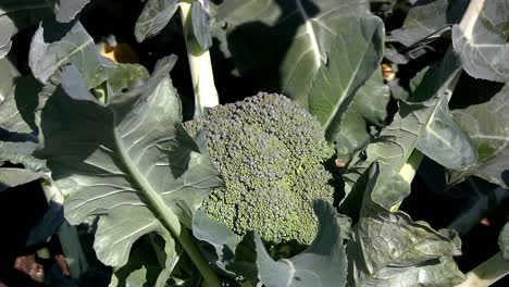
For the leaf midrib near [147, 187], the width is 1.2 cm.
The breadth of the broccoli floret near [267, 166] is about 14.0 cm.
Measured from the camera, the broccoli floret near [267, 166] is 104.3 cm away.
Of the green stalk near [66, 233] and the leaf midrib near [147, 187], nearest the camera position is the leaf midrib.
